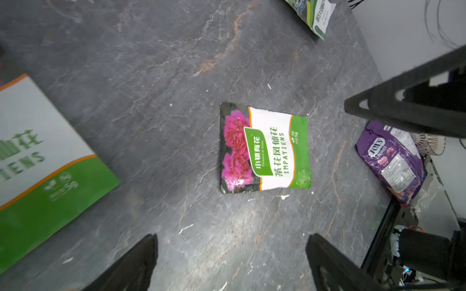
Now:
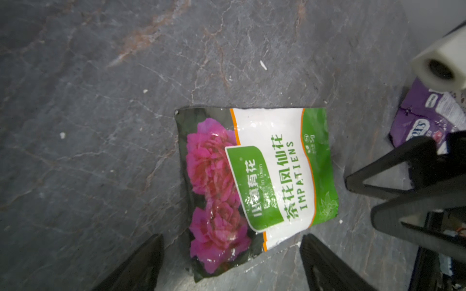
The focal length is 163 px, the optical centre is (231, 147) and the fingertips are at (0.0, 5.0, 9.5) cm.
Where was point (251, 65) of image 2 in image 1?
[262, 85]
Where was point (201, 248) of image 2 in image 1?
[227, 174]
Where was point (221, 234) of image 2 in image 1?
[238, 169]
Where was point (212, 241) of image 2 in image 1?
[233, 172]
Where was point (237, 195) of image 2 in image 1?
[248, 153]
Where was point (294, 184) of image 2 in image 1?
[282, 157]
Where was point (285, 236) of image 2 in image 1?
[273, 186]
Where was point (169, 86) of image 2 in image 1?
[218, 90]
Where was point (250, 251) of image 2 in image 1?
[252, 186]
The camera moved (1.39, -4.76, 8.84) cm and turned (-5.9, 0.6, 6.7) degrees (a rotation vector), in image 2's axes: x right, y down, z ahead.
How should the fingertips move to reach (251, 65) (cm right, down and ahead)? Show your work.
Same point in image 1: (262, 85)
Lens distortion: small
Without the rotation = (262, 85) rotated by (5.9, -0.6, -6.7) degrees = (253, 62)
Disparity in y = 62 - 65 = -3 px, too small to triangulate
Depth ≈ 13.8 cm
Right of the camera ≈ 1.7 cm
Down from the camera ≈ -6.5 cm
From the fingertips = (right, down, depth) - fingertips = (1.7, -6.5, 13.8) - (0.0, 5.0, 9.5) = (1.7, -11.5, 4.3) cm
Between the fingers? no
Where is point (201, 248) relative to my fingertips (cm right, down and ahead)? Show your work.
Same point in image 1: (227, 174)
Lens distortion: small
Without the rotation = (227, 174) rotated by (5.9, -0.6, -6.7) degrees = (228, 157)
Disparity in y = 157 - 248 = -91 px
Pixels from centre = 157 - 147 = 10 px
Depth = (focal length × move down - pixels from centre × move ahead) / disparity = (163 × (-4.76) - 10 × 8.84) / (-91) = (-775.88 - 88.4) / (-91) = -864.28 / (-91) = 9.5 cm
Right of the camera ≈ -1.7 cm
Down from the camera ≈ 5.5 cm
From the fingertips = (right, down, depth) - fingertips = (-1.7, 5.5, 9.5) - (0.0, 5.0, 9.5) = (-1.7, 0.5, 0.0) cm
Between the fingers? yes
